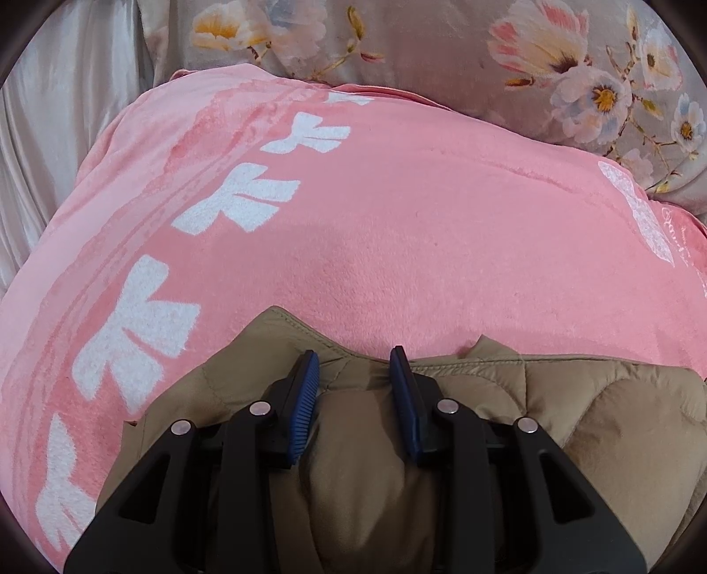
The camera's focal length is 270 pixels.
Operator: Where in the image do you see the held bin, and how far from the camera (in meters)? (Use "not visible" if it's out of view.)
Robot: not visible
Operator: Taking the surface at (307, 258) as the closer one, how much farther is the pink fleece blanket near (398, 199)? (Use "not visible" if it's out of view.)
Robot: approx. 0.047 m
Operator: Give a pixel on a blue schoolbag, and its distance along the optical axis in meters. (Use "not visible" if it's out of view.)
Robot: not visible
Operator: How far is the surface at (539, 131) from where the picture was taken?
Robot: approx. 0.377 m
Operator: Check which of the surface at (361, 185) and the surface at (289, 98) is farther from the camera.
Robot: the surface at (289, 98)
